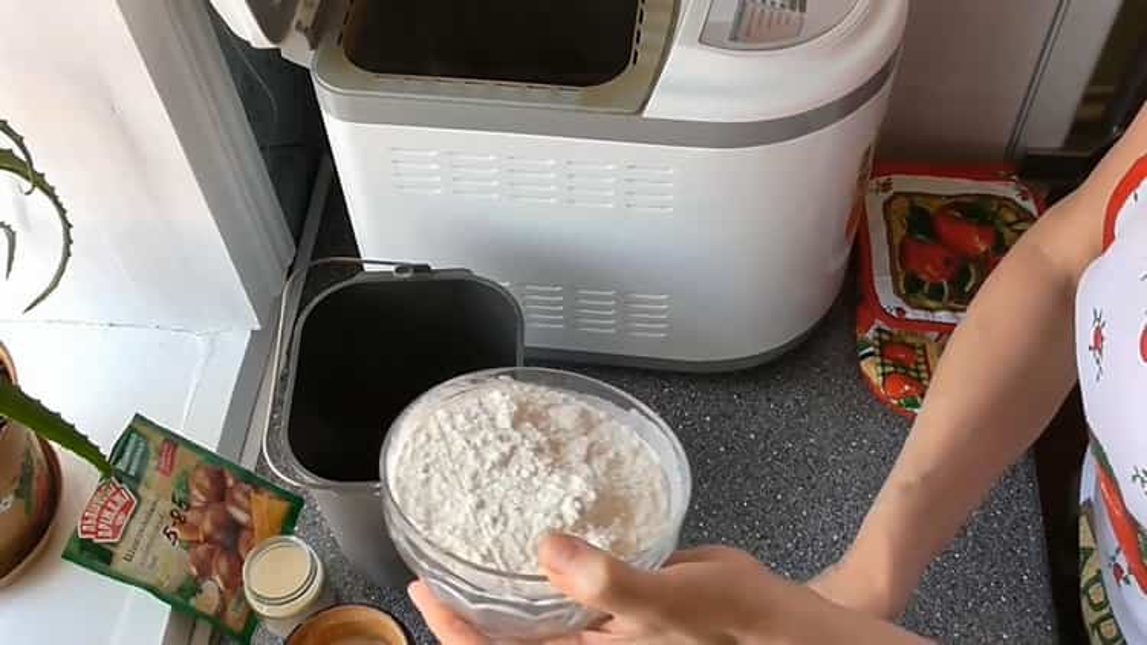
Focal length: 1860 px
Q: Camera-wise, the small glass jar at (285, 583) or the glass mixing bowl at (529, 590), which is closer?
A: glass mixing bowl
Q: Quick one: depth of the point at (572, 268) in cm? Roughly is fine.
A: 118
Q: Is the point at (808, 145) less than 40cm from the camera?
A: no
